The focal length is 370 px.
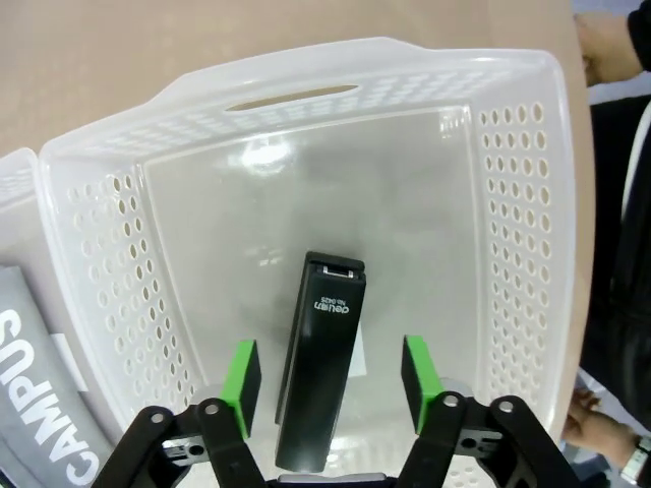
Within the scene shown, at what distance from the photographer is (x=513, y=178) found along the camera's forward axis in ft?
0.526

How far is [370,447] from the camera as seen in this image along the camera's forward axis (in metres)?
0.244

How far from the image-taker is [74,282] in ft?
0.431

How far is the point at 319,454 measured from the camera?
185 mm

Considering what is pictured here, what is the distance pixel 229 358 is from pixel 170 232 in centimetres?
8.6

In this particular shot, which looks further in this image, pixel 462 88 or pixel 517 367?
pixel 517 367

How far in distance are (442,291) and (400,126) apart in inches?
3.88

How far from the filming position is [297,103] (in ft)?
0.476

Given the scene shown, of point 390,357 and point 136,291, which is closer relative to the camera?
point 136,291

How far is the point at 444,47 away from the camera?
0.179 metres

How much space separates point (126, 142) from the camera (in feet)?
0.459

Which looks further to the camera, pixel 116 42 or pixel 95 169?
pixel 116 42

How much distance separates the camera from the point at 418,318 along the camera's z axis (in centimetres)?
21.7

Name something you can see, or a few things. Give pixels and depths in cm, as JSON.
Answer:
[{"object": "pouch", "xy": [35, 397], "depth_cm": 18.9}]

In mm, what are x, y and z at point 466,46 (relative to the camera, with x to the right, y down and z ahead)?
(80, -117, 179)

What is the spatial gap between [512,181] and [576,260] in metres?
0.106

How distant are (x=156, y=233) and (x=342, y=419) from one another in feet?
0.559

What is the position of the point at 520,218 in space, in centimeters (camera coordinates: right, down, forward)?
(9.4, -1.6, 16.2)
